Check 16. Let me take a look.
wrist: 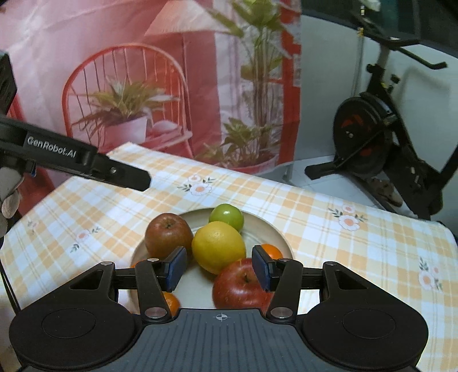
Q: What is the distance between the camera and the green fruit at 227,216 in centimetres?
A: 26.4 cm
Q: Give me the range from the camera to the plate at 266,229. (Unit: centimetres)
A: 27.4 cm
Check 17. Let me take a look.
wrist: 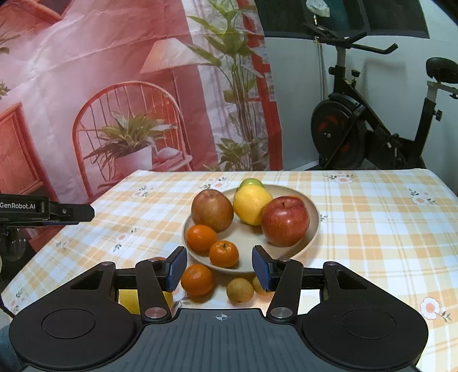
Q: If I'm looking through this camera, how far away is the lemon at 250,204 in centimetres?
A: 28.9 cm
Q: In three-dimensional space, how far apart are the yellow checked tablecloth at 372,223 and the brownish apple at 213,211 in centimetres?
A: 24.1 cm
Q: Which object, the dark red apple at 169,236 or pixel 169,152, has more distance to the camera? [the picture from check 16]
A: Pixel 169,152
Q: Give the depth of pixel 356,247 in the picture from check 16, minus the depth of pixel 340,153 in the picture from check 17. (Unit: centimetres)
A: -92.8 cm
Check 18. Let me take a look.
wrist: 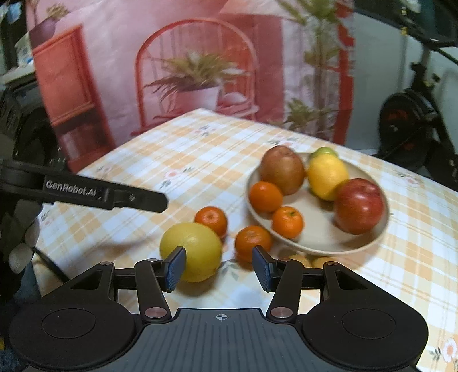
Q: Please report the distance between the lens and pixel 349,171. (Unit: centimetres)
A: 28.5 cm
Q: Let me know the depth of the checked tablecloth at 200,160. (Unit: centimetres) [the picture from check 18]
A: 38.8 cm
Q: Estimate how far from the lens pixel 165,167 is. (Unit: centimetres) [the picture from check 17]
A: 78.4 cm
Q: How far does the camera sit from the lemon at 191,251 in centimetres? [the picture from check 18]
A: 15.0 cm
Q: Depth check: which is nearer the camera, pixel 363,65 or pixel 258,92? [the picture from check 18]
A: Pixel 258,92
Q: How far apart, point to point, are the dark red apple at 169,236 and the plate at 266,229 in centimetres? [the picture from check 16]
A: 12.6 cm
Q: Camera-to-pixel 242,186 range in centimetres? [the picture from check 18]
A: 31.6 cm
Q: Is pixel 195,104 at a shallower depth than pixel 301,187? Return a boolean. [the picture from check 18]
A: False
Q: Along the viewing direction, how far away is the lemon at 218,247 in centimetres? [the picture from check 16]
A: 21.6 cm
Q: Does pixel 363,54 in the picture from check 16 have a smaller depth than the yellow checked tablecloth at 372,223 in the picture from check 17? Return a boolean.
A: False
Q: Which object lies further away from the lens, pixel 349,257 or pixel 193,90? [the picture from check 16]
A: Pixel 193,90
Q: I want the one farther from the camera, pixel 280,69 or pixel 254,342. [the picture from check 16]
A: Pixel 280,69
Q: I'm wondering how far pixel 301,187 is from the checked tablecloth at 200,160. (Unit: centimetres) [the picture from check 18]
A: 19.5 cm
